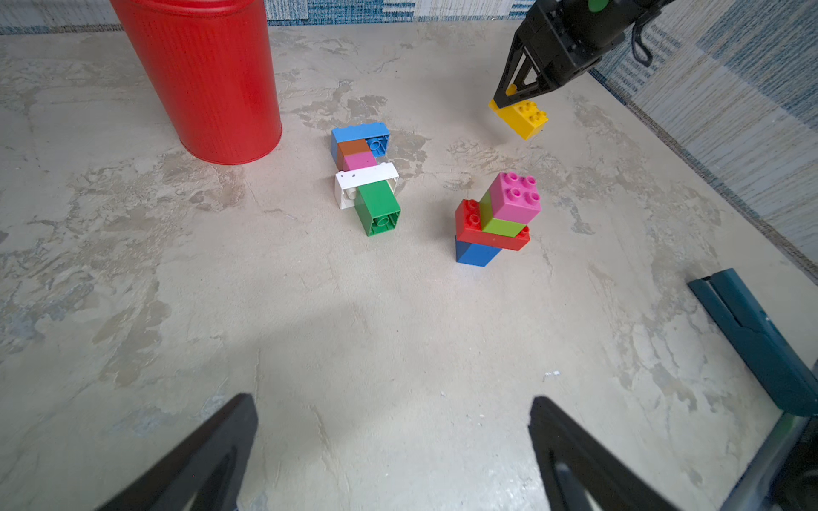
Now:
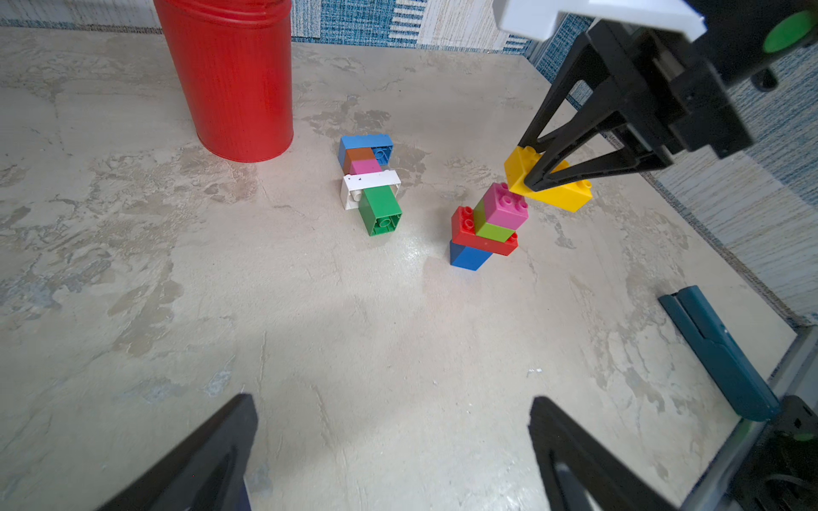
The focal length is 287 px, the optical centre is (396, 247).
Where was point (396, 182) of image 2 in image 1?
[394, 175]
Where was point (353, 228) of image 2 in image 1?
[349, 229]
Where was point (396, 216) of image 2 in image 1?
[395, 214]
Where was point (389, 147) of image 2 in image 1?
[385, 136]
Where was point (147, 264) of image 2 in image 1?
[131, 284]
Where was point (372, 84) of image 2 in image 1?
[366, 66]
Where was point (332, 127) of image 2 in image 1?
[323, 118]
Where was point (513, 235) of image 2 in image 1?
[524, 229]
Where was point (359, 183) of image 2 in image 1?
[353, 180]
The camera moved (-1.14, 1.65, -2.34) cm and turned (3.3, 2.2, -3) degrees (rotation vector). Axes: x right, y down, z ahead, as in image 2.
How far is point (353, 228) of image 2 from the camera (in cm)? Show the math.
In image 1: (349, 229)
Lens distortion: small
Without the rotation = (349, 229) rotated by (-3.3, -2.2, 3) degrees = (338, 243)
Parallax in x = 338 - 353 = -15 px
Pixels from centre = 338 - 396 = -58 px
Depth = (focal length * move right - pixels from centre * move ahead) / parallax = (287 * (-1.14) - (-58) * (-2.34)) / (-15) = (-327.18 - 135.72) / (-15) = -462.9 / (-15) = 30.9 cm
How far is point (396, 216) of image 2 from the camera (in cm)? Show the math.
In image 1: (395, 214)
Lens distortion: small
Without the rotation = (395, 214) rotated by (-3.3, -2.2, 3) degrees = (385, 230)
Parallax in y = 230 - 216 = 14 px
Pixels from centre = 230 - 247 = -17 px
Depth = (focal length * move down - pixels from centre * move ahead) / parallax = (287 * 1.65 - (-17) * (-2.34)) / 14 = (473.55 - 39.78) / 14 = 433.77 / 14 = 31.0 cm
